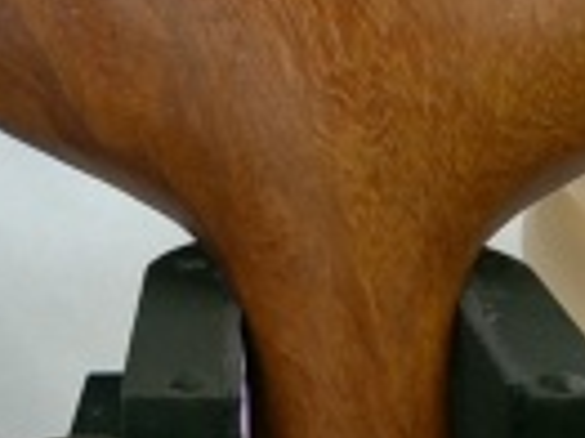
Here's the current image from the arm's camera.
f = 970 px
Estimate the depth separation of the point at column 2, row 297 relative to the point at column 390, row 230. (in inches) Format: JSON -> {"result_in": 8.5}
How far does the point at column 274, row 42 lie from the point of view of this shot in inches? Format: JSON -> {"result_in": 3.7}
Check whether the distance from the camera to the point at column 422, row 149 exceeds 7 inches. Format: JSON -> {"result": false}
